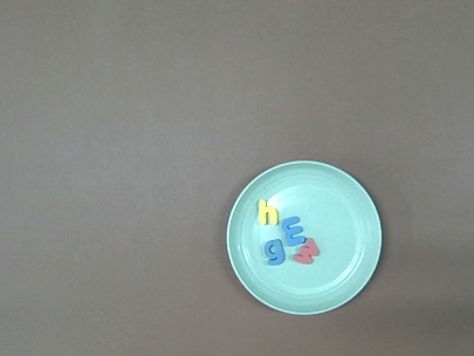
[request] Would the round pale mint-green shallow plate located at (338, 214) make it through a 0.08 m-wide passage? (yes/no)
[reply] no
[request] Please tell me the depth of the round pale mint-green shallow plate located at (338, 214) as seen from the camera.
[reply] 59.9 cm
